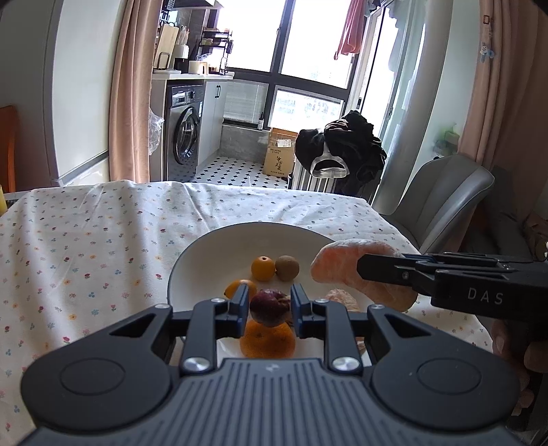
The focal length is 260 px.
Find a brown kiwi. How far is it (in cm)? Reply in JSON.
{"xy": [287, 268], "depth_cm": 26.8}
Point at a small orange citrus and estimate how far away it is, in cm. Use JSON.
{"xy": [263, 268], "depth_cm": 26.1}
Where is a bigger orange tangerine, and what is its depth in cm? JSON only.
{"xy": [266, 339], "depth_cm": 17.2}
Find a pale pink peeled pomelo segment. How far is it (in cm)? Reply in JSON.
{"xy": [343, 263], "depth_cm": 18.2}
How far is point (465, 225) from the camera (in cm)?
98.9
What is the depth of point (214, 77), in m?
1.834
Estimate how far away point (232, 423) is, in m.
0.039
